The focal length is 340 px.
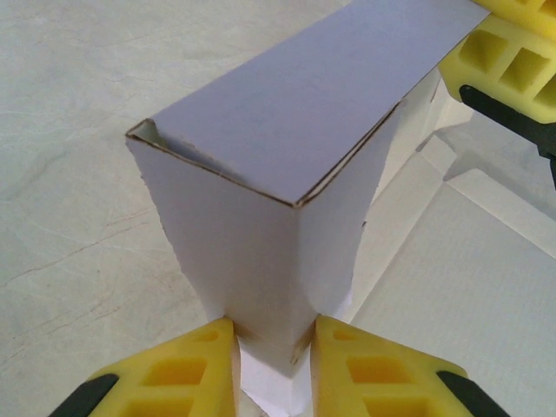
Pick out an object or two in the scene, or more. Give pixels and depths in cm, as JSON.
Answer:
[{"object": "paper box", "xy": [304, 95], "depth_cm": 6.2}]

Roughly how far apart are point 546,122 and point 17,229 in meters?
0.219

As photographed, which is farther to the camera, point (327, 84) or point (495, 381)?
point (495, 381)

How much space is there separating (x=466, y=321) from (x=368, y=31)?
17.3cm

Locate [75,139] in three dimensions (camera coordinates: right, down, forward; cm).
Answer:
(-11.8, -4.2, 20.1)

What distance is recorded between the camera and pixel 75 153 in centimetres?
19.6

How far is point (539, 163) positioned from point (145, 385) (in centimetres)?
33.3

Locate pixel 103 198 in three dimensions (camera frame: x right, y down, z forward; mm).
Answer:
(-92, -6, 184)

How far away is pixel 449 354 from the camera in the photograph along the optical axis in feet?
0.579

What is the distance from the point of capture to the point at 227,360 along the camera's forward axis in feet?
0.227

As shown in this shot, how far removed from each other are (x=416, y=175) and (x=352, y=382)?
20.9cm

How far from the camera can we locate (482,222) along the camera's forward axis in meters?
0.230

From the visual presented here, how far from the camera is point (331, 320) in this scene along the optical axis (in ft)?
0.288

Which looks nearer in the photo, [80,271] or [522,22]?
[522,22]

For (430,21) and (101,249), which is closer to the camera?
(430,21)

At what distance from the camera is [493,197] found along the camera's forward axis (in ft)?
0.806

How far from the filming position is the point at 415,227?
0.217 metres

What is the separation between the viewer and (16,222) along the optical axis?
16.8 cm
